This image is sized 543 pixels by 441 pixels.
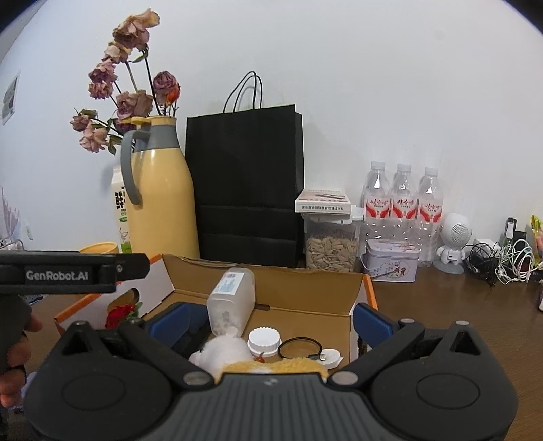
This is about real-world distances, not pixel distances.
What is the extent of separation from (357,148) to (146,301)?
1.697 feet

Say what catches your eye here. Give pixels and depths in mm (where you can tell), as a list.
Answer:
- white plastic bottle [231, 302]: 283 mm
- black ring [300, 348]
- open cardboard box [305, 288]: 345 mm
- white cap [263, 340]: 277 mm
- red flower [119, 314]: 255 mm

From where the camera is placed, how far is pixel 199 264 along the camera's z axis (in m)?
0.382

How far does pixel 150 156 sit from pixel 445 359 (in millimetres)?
459

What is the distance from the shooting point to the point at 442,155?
0.462m

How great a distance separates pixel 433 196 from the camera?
1.494 ft

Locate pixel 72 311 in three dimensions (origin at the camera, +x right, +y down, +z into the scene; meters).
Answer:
(-0.233, 0.078, 0.220)

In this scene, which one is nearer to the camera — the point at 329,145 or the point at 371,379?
the point at 371,379

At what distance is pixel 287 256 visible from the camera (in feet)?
1.642

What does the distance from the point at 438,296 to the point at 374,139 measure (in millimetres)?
358

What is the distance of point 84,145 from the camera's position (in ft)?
1.367

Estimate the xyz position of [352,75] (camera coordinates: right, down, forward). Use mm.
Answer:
(183, -387, 461)

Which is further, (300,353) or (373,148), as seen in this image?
(373,148)

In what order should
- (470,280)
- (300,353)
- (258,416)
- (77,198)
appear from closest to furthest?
1. (258,416)
2. (300,353)
3. (470,280)
4. (77,198)

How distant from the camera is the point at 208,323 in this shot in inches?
11.85

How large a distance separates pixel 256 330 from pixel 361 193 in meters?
0.401

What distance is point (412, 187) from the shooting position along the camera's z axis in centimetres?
48.6

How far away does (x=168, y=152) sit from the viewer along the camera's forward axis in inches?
15.74
